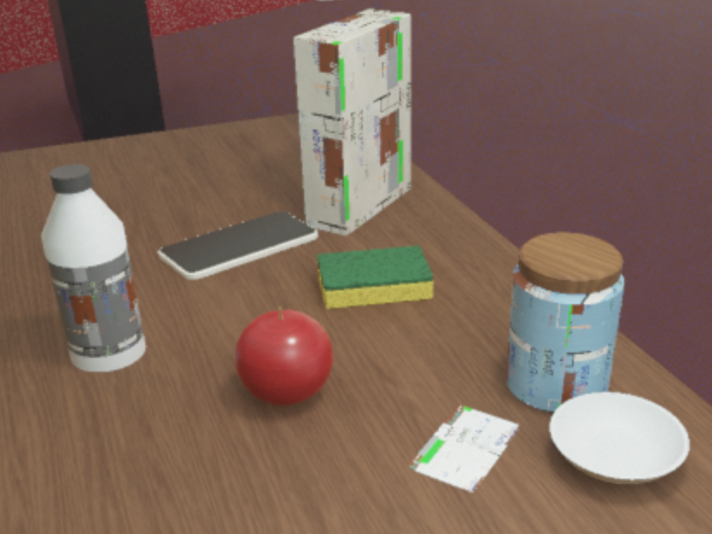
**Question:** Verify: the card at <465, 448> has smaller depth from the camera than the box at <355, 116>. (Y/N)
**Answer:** Y

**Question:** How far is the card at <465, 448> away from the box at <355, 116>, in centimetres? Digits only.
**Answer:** 42.3

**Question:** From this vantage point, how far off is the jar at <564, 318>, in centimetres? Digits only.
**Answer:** 63.2

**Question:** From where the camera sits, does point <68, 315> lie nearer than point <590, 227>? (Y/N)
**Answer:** Y

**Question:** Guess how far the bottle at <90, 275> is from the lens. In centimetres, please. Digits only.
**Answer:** 71.0

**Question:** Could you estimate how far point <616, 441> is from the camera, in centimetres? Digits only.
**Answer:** 63.9

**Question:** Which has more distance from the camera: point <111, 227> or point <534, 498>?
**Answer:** point <111, 227>

